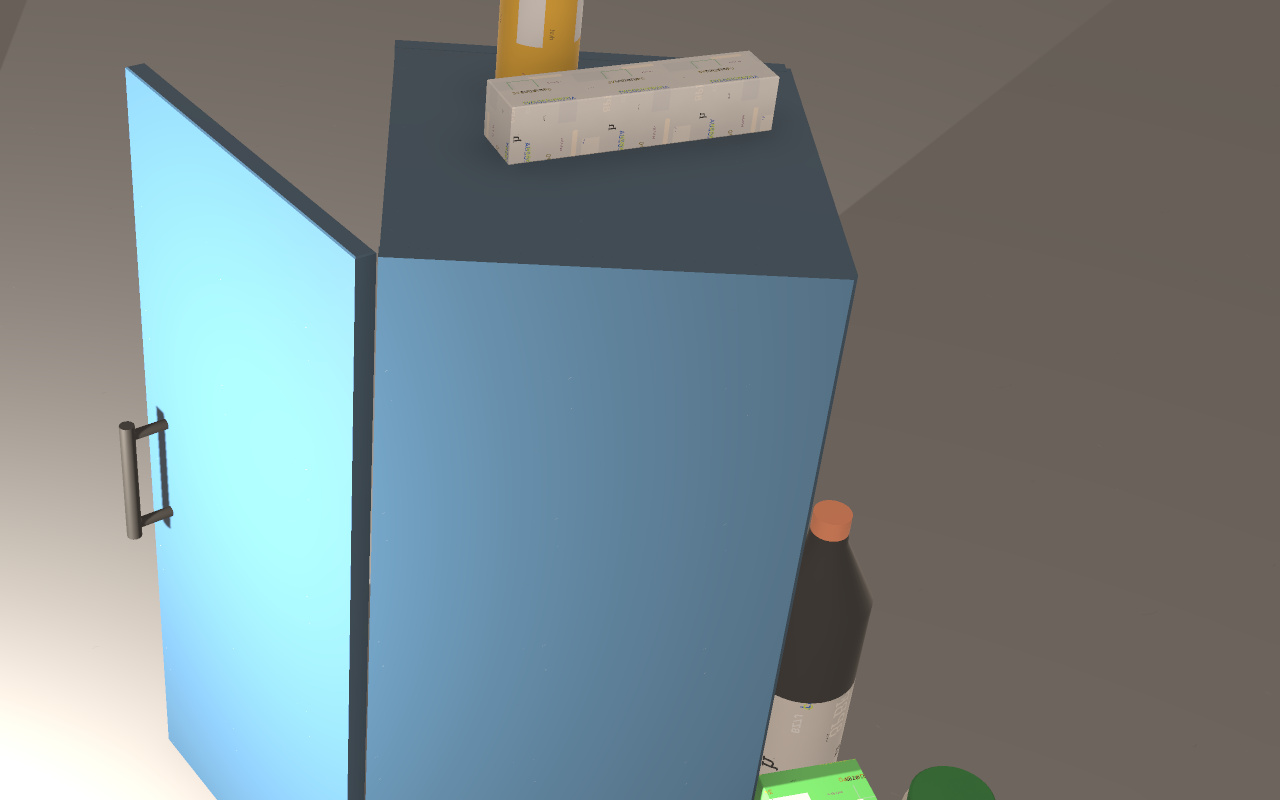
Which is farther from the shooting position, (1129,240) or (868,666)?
(1129,240)

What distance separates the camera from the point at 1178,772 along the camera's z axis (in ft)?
5.344

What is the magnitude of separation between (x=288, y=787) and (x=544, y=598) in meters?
0.307

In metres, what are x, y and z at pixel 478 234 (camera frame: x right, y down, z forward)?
(-0.093, -0.095, 1.056)

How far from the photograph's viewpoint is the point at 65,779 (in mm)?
1493

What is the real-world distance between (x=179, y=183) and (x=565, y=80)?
0.846 ft

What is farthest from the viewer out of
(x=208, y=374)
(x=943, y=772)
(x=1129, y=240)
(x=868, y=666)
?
(x=1129, y=240)

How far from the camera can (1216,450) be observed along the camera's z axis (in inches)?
80.65

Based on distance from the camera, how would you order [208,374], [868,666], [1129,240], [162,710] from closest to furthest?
[208,374] → [162,710] → [868,666] → [1129,240]

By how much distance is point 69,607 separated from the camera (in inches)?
65.23

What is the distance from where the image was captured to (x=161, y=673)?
5.253 feet

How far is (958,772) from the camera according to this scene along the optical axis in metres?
1.455

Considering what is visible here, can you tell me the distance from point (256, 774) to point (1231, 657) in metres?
0.937

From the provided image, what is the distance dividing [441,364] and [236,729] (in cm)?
47.2

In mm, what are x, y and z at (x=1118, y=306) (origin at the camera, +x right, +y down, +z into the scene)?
(597, -117, 2286)

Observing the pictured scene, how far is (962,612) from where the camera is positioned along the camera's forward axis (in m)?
1.777

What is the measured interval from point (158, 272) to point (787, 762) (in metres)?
0.625

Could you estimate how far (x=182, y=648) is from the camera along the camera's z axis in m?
1.440

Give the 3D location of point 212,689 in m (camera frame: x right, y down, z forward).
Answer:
(-0.330, 0.224, 1.416)

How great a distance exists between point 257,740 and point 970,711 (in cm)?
65.6

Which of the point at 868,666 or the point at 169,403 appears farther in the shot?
the point at 868,666

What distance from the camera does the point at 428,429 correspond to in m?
1.095
